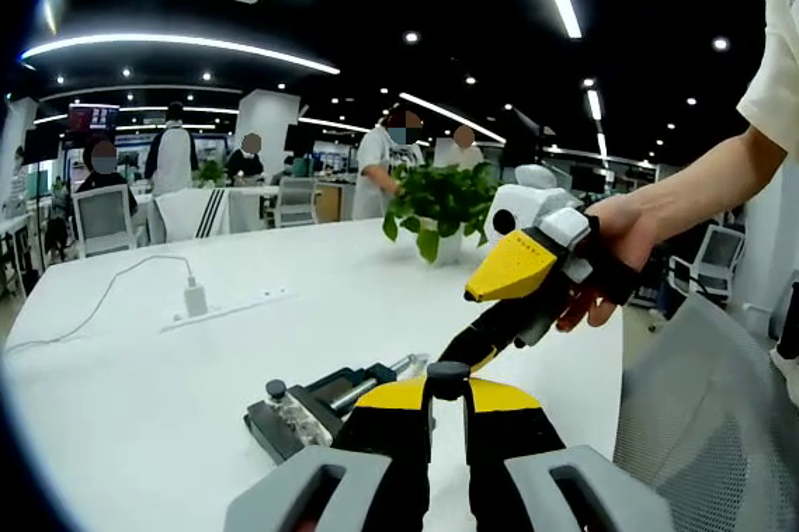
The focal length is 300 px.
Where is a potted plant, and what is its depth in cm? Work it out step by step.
Position in the image: (438, 202)
Edge pixels: (440, 167), (440, 263)
Apparent size = 263 - 167 = 96 px
True size ≈ 25.3 cm
Distance from the camera = focal length · true size / apparent size = 300 · 25.3 / 96 = 79.1 cm
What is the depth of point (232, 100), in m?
4.21
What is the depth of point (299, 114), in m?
4.99
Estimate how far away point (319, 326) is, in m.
0.42
